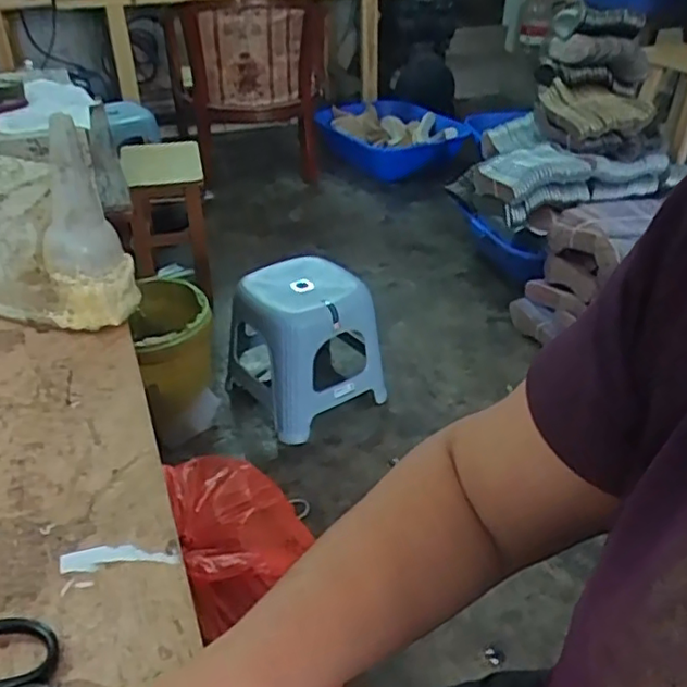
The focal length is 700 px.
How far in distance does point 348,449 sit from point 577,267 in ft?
2.633

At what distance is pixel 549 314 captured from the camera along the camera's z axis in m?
1.856

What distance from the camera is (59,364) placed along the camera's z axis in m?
0.619

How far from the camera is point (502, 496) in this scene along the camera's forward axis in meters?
0.378

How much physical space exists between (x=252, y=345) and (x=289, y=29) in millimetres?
1406

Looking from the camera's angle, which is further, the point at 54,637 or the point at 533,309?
the point at 533,309

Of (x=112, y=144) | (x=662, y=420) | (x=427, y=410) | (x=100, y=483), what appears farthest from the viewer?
(x=112, y=144)

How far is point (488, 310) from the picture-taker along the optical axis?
2.091 m

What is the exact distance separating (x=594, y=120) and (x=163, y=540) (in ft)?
6.115

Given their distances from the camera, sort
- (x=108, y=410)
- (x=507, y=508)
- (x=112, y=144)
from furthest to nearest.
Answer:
(x=112, y=144), (x=108, y=410), (x=507, y=508)

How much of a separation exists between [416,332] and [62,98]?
46.43 inches

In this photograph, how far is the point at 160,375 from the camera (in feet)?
4.659

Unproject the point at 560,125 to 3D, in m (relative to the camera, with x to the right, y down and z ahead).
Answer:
(0.612, -0.615, 1.970)

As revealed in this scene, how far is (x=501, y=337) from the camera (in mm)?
2042

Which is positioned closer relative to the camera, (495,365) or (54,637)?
(54,637)

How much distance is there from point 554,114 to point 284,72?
1.125 meters

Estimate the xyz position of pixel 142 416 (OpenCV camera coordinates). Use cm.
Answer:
(-15.9, 5.8, 55.2)

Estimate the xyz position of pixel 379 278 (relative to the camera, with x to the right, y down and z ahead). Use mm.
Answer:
(118, -209, 2256)

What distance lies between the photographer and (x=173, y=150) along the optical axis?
2.030 metres

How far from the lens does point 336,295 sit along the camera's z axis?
1570 mm

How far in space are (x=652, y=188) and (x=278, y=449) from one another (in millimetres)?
1289

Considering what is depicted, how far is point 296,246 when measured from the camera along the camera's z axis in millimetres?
2268

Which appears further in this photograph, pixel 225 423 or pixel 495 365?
pixel 495 365
